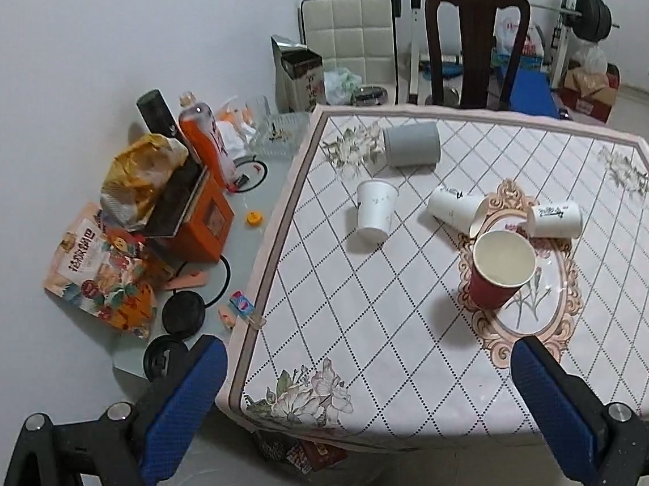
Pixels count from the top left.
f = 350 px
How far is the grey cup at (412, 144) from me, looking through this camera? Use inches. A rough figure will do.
25 in, roughly.
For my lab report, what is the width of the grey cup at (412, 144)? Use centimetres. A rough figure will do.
Best guess: 10 cm.
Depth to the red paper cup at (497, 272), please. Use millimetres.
Estimated at 428 mm.
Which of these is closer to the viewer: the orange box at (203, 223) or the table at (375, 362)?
Closer: the table
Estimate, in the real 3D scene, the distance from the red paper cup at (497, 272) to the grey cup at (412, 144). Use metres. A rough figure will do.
~0.31 m
